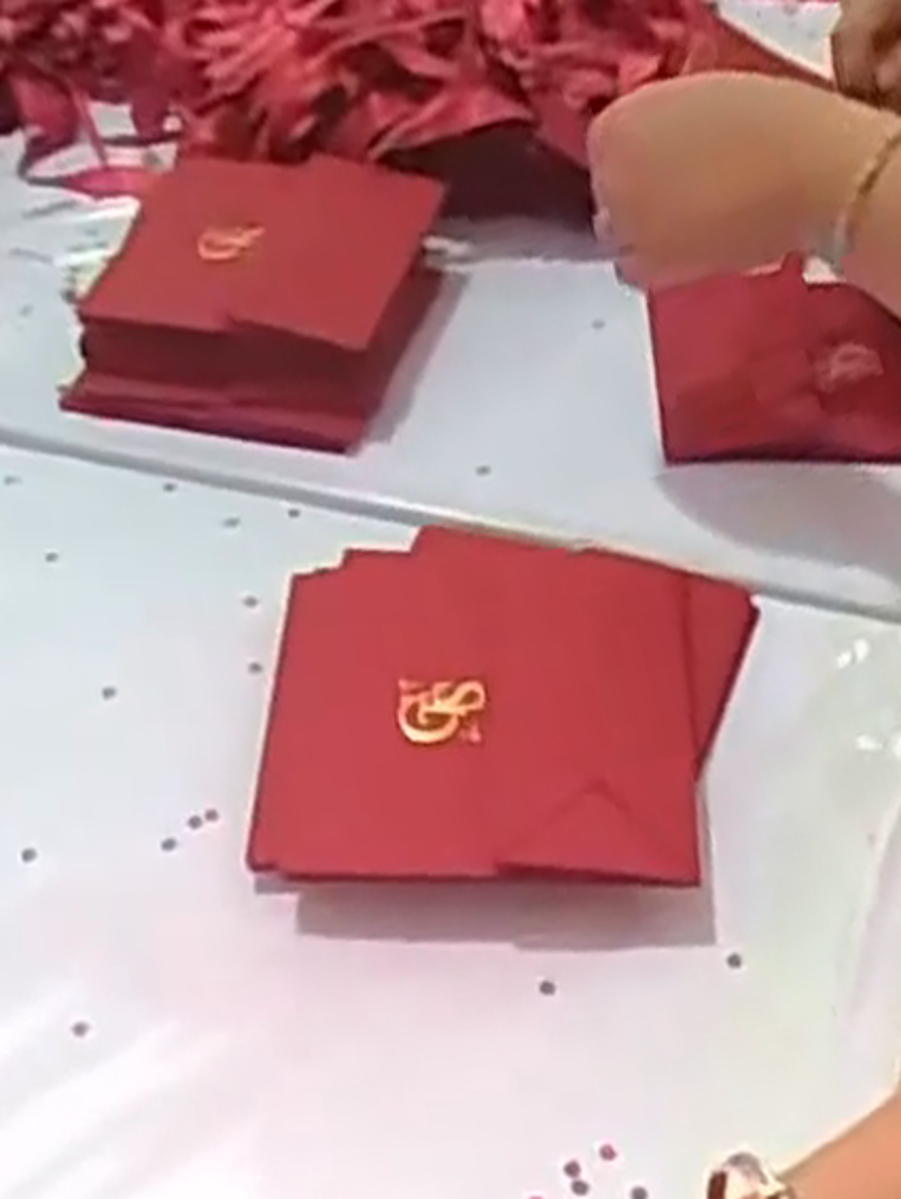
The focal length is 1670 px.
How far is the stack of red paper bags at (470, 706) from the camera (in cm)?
61.1
